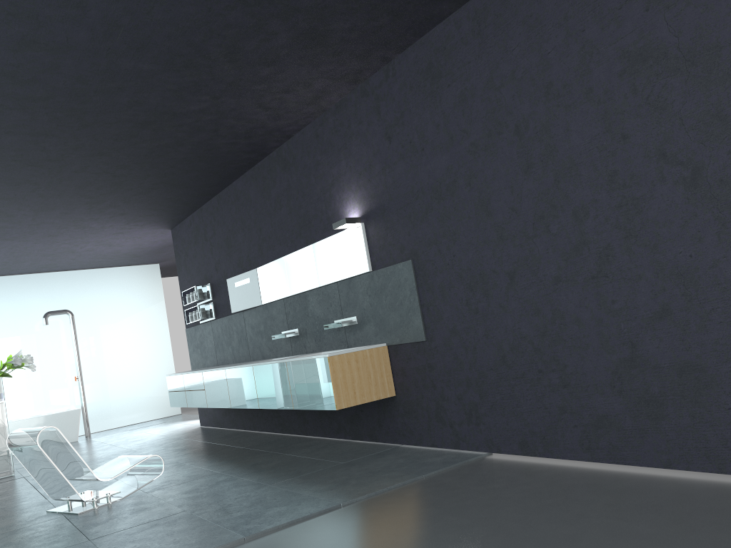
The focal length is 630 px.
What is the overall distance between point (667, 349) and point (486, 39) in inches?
110

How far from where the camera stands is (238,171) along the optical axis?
902cm

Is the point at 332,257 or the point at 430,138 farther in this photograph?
the point at 332,257

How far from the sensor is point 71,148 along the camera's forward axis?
276 inches

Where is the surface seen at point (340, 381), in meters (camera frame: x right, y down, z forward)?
(-0.24, 0.93, 6.29)

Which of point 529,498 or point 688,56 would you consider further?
point 529,498

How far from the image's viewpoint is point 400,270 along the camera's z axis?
6328 millimetres

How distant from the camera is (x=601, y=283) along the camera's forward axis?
176 inches

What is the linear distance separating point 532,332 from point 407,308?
1567 mm

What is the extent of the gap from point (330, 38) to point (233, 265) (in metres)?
5.03

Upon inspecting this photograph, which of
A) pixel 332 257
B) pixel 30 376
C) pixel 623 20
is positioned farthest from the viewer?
pixel 30 376

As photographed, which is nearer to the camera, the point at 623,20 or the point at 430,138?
the point at 623,20

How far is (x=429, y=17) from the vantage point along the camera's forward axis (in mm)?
5398

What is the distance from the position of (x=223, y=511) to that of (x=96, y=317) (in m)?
11.0

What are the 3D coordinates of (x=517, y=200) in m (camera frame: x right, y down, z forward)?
(1.20, -0.69, 5.03)

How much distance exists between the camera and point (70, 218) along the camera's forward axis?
32.9 ft

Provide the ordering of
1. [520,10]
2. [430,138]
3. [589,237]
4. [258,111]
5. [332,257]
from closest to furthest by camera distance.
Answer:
[589,237]
[520,10]
[430,138]
[258,111]
[332,257]

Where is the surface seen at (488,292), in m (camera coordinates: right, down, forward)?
(1.05, 0.04, 5.39)

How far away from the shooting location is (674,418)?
4.12 meters

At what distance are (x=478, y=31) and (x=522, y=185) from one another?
1345 mm

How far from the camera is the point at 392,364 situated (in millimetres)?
6634

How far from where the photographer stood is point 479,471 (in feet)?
16.7

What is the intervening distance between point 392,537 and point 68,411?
37.0 feet
